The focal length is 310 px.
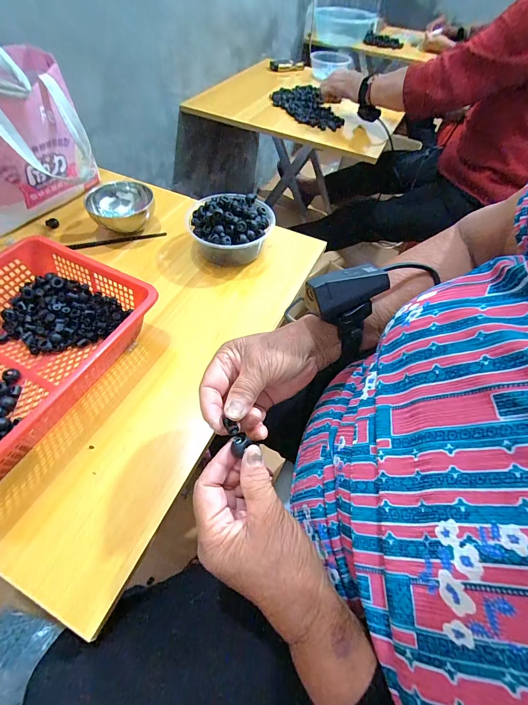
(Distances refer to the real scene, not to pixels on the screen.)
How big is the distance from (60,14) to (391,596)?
890mm

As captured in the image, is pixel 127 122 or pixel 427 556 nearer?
pixel 427 556

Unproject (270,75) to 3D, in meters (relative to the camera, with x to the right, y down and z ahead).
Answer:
(0.022, -0.937, 1.037)

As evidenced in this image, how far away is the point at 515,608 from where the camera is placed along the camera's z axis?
0.12 m

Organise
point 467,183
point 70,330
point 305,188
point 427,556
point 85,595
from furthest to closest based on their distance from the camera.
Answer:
point 305,188 > point 467,183 > point 70,330 > point 85,595 > point 427,556

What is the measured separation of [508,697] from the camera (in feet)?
0.39

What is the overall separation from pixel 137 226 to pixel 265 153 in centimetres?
111.3

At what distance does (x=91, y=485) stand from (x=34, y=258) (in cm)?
31.2

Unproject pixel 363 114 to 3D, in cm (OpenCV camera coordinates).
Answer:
(27.7, -66.1, 85.2)

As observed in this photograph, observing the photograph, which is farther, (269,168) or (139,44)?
(269,168)

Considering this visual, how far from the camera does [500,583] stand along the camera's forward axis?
0.13 meters

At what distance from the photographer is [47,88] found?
438 millimetres

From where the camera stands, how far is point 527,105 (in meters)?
0.69

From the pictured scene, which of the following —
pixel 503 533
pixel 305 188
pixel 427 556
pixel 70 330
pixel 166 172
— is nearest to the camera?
pixel 503 533

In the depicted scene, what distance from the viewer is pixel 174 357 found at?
16.38 inches

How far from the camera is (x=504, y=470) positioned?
14.5 centimetres

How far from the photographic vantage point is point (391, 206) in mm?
1013

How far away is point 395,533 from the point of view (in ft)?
0.58

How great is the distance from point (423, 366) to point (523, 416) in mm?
61

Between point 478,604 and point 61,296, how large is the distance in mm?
490

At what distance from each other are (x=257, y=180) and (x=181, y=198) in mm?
1051

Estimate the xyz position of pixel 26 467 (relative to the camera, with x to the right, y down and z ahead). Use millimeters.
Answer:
(-251, 121, 325)

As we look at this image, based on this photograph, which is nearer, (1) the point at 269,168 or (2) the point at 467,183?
(2) the point at 467,183
